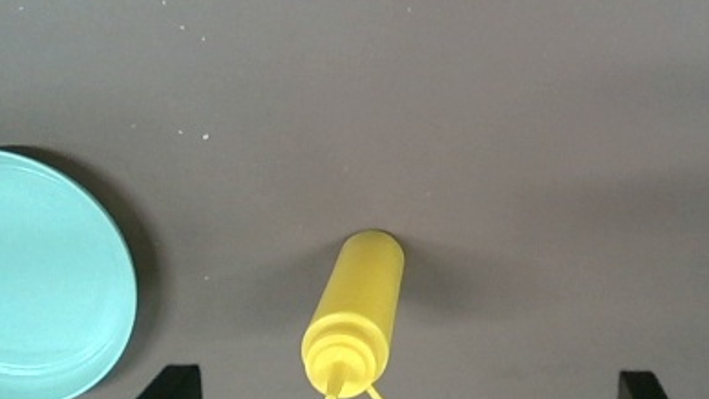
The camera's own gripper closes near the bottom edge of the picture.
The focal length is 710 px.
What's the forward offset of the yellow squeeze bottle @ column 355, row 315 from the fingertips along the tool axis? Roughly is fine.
21 centimetres
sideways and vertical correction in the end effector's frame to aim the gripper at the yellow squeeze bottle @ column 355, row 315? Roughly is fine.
Left: 5 centimetres, down: 7 centimetres
